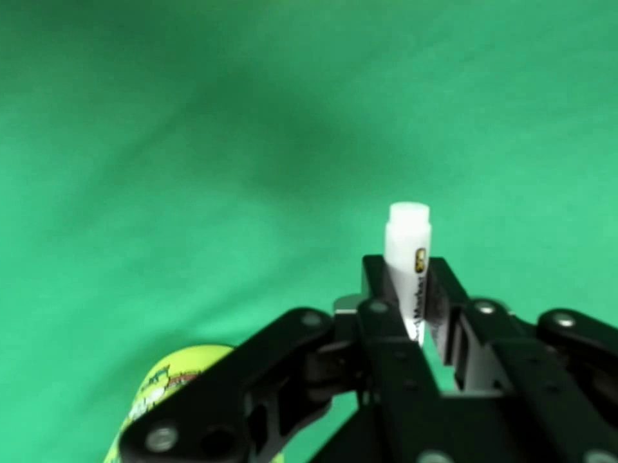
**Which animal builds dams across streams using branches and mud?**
The beaver

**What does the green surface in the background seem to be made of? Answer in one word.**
Fabric

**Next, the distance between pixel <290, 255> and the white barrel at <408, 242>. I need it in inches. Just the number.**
4.5

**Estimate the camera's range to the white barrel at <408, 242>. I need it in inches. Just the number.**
6.1

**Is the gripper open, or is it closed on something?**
The gripper is closed on an object held between its fingers.

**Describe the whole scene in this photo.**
A black robotic gripper reaches in from the bottom of the view, holding a white marker-like cylinder upright between its fingers. Below it is a plain green surface, and a yellow object with a colourful printed design is partly hidden at the lower left.

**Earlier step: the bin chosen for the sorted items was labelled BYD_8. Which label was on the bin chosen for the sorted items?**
The chosen bin was labelled BYD_8.

